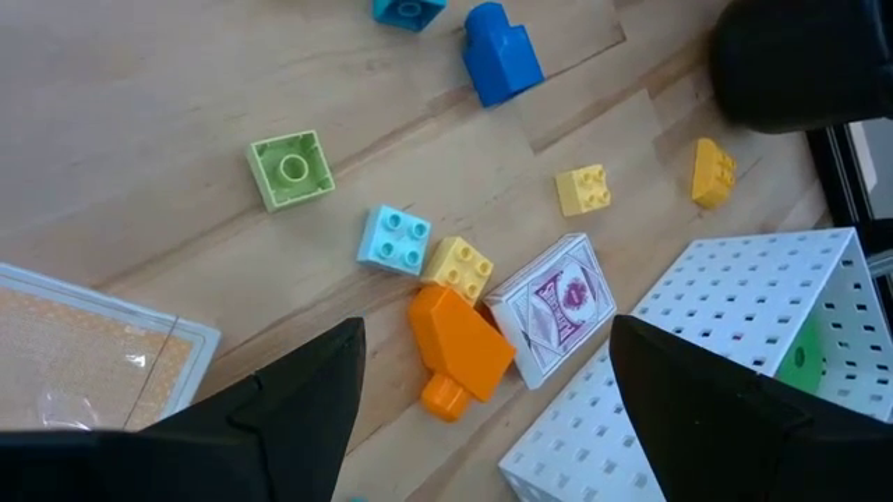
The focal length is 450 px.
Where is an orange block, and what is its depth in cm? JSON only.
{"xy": [466, 350], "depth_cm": 25.4}
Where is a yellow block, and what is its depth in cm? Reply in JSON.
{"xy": [456, 269], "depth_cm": 26.3}
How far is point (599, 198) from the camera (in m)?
0.33
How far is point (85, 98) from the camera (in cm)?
19.6
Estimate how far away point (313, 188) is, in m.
0.23
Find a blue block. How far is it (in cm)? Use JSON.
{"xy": [500, 56], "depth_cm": 27.6}
